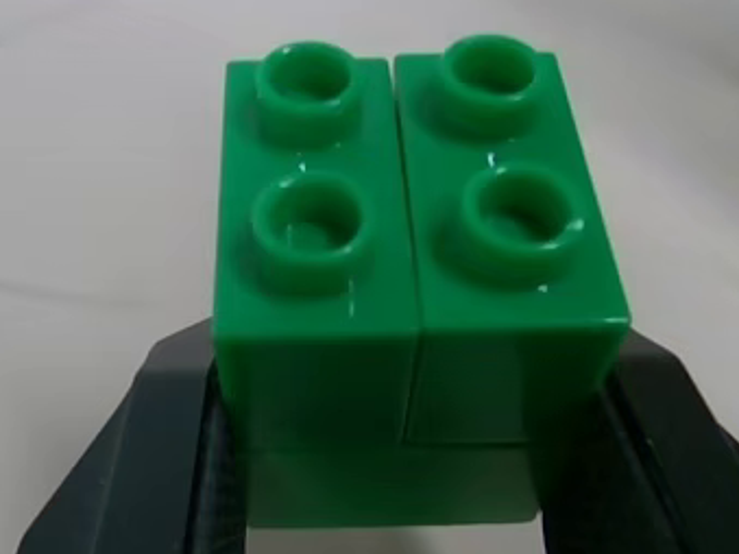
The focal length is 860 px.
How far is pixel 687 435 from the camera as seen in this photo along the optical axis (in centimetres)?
7.0

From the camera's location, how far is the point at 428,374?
0.072 m

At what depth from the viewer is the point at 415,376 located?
2.82 inches

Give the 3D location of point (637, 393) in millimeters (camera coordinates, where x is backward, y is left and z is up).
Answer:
(-75, -23, -10)

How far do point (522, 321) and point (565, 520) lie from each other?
1.07 inches

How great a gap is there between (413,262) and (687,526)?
0.029 metres

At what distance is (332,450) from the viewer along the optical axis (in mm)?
80

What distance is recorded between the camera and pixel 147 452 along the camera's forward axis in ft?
0.220

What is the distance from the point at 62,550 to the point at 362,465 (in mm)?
31

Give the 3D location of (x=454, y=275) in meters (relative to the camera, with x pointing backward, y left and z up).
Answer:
(-0.071, -0.007, 0.000)

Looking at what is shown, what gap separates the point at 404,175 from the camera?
79 mm

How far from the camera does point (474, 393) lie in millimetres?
74

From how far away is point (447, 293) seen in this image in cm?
7.0

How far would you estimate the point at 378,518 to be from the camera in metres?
0.091

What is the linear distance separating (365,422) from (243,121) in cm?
3.2

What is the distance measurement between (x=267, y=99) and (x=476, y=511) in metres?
0.047

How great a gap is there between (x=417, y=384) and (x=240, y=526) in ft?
0.083

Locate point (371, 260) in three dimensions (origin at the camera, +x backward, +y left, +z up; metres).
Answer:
(-0.072, 0.000, 0.001)
